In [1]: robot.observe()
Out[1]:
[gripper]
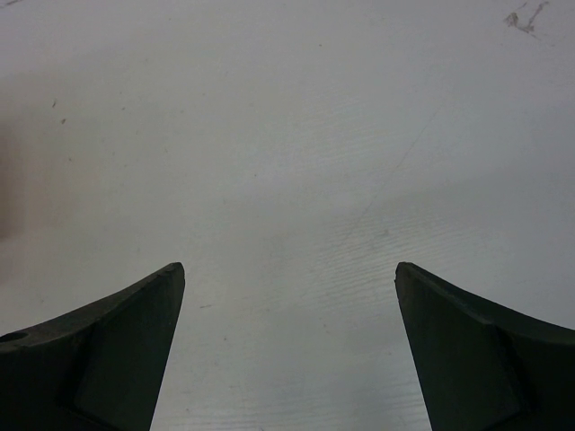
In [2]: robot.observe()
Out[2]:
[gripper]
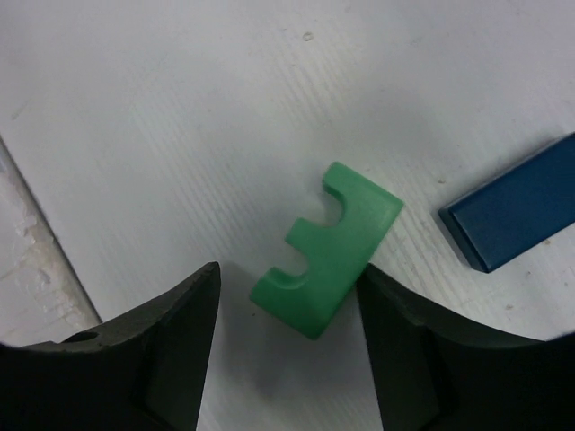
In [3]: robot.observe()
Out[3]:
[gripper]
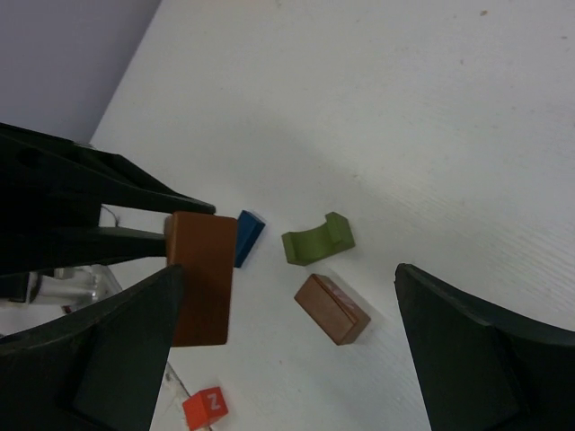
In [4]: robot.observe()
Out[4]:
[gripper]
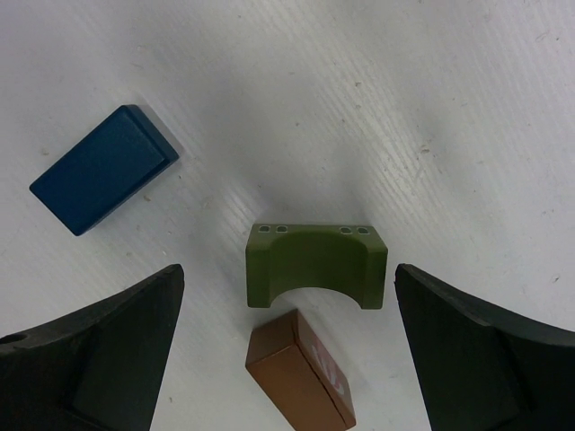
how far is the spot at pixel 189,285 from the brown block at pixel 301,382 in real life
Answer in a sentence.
The segment joining the brown block at pixel 301,382 and the spot at pixel 189,285 has a length of 74 millimetres.

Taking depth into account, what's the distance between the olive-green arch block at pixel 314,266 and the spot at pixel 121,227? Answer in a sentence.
The olive-green arch block at pixel 314,266 and the spot at pixel 121,227 sit about 97 millimetres from each other.

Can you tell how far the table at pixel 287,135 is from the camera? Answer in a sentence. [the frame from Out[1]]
The table at pixel 287,135 is at a depth of 302 millimetres.

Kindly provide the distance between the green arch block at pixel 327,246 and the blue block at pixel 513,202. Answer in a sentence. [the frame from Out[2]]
distance from the green arch block at pixel 327,246 to the blue block at pixel 513,202 is roughly 74 millimetres

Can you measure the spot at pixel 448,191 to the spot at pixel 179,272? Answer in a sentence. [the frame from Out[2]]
The vector from the spot at pixel 448,191 to the spot at pixel 179,272 has a length of 122 millimetres.

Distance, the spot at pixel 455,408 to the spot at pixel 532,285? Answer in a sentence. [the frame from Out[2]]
distance from the spot at pixel 455,408 to the spot at pixel 532,285 is roughly 108 millimetres

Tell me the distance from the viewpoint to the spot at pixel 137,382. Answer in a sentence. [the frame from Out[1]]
The range from the camera to the spot at pixel 137,382 is 104 millimetres.

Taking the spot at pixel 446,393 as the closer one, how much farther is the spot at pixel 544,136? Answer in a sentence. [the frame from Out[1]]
The depth gap between the spot at pixel 446,393 and the farther spot at pixel 544,136 is 154 millimetres.

